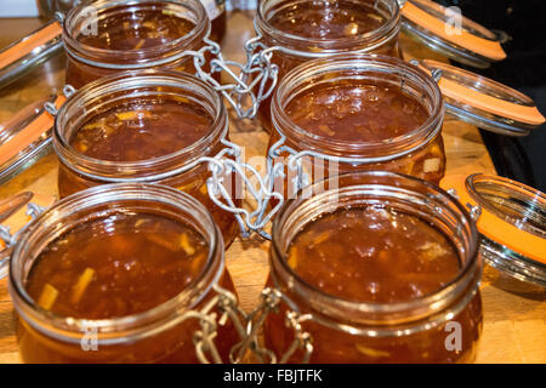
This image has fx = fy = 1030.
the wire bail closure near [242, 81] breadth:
0.039 metres
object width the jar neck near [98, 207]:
0.099 metres
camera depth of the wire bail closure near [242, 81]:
0.586 metres
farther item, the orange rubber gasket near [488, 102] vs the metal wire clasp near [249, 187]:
the orange rubber gasket
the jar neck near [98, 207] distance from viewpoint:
0.498 metres
